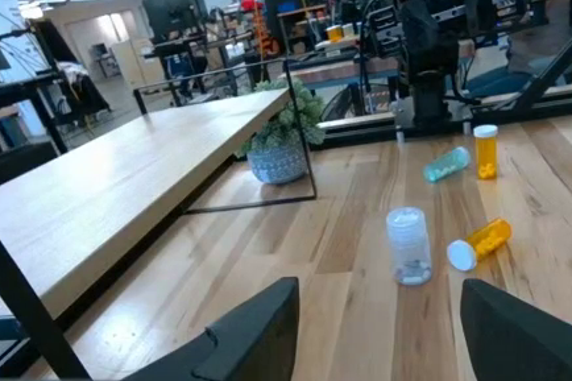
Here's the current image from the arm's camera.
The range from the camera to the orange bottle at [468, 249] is 14.4 inches.
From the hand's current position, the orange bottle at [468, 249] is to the right.
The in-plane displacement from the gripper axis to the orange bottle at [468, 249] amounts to 3.6 inches right and 3.5 inches down.
